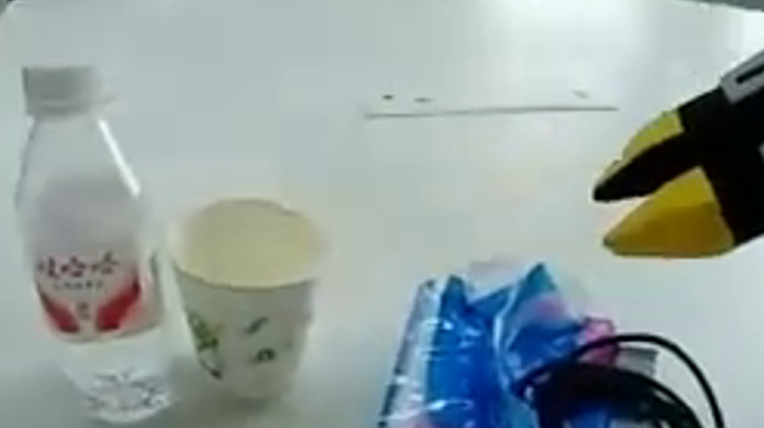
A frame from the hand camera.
If the paper cup seen at x=244, y=294 were knocked straight sideways toward the farther of the photo's left and right edges, which edge would it head for, right or left?
(a) right
(b) left
Answer:
(a)
Would a robot be mistaken if it reported that the paper cup seen at x=244, y=294 appears right of the blue-pink tissue pack seen at x=469, y=383 in the camera image?
(a) no
(b) yes
Answer:
(b)
